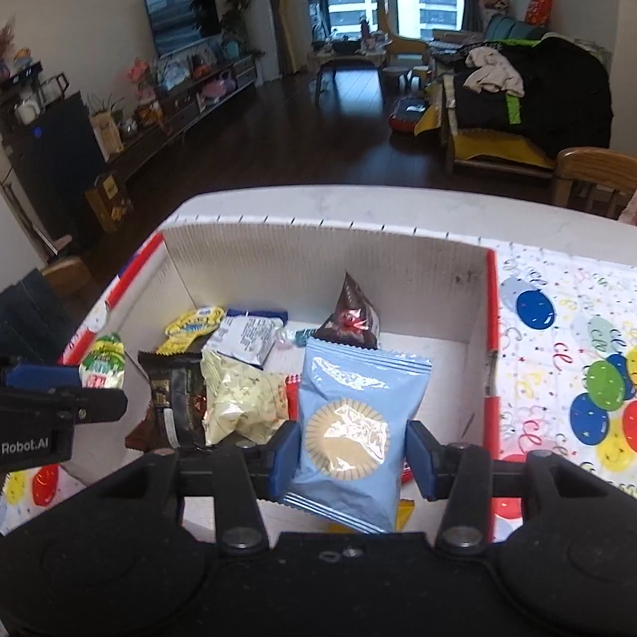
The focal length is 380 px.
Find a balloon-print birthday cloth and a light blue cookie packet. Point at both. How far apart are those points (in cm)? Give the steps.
Balloon-print birthday cloth: at (622, 368), depth ~ 29.1 cm
Light blue cookie packet: at (357, 398), depth ~ 15.2 cm
Gap in the image plane ~ 25.5 cm
Depth gap = 29.1 - 15.2 = 13.9 cm
Distance = sqrt(gap in the image plane**2 + depth gap**2) = sqrt(25.5**2 + 13.9**2) = 29.0 cm
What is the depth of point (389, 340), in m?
0.331
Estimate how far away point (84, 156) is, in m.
1.575
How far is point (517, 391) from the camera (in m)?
0.291
